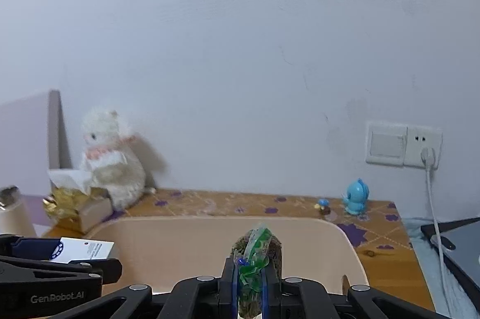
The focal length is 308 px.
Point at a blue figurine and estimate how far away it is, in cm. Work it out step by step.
Pixel: (356, 197)
Opposite edges: (351, 215), (359, 179)
Size in pixels = √((359 − 351)² + (215 − 179)²) = 37 px
True size ≈ 7.4 cm
Depth = focal length × true size / size in pixels = 308 × 7.4 / 37 = 61.6 cm
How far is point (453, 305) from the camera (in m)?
0.419
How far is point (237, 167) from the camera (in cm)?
69.4
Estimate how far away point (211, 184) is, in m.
0.723
